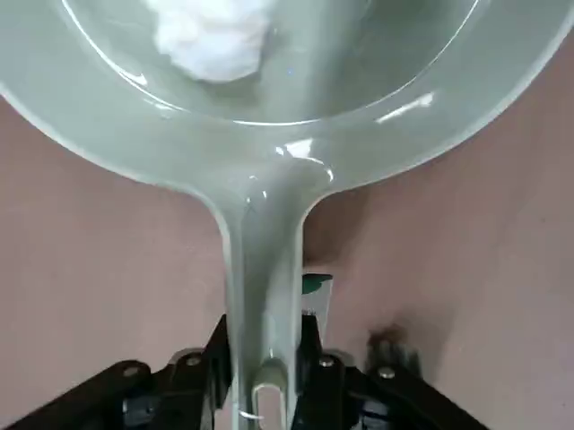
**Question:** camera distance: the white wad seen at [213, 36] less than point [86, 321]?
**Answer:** yes

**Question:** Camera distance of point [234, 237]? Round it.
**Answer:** The camera is 0.13 m from point [234, 237].

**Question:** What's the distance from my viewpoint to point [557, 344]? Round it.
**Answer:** It's about 0.23 m away.

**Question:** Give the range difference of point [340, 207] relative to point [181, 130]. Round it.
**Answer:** Looks like 0.03 m.

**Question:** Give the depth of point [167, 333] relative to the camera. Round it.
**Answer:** 0.24 m.

